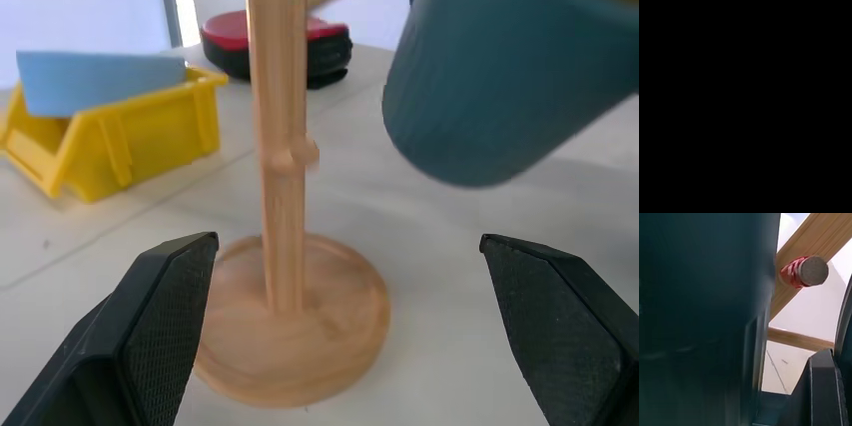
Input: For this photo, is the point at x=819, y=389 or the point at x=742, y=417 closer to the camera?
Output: the point at x=819, y=389
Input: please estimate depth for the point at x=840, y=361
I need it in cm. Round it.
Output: approximately 8 cm
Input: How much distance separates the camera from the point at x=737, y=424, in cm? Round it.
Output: approximately 10 cm
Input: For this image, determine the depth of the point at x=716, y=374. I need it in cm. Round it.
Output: approximately 8 cm
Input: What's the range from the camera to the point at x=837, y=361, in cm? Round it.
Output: approximately 8 cm
